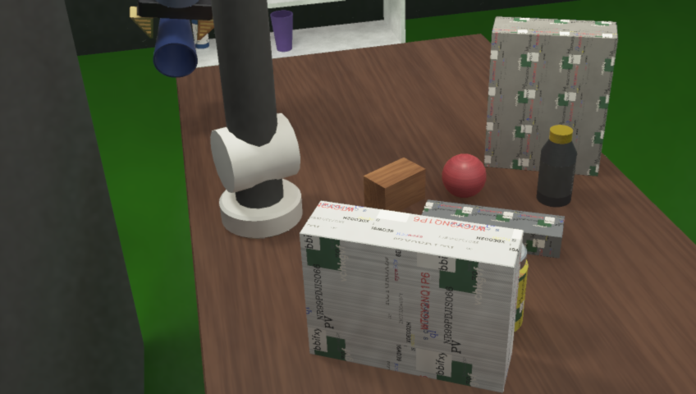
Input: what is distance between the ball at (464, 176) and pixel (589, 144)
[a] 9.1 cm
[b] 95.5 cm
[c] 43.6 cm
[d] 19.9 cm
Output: [d] 19.9 cm
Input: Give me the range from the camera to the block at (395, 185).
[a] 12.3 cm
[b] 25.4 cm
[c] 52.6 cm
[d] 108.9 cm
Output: [d] 108.9 cm
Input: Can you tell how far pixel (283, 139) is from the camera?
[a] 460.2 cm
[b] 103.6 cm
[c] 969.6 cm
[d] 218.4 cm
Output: [b] 103.6 cm
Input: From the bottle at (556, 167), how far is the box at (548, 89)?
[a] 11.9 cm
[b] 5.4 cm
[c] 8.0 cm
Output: [a] 11.9 cm
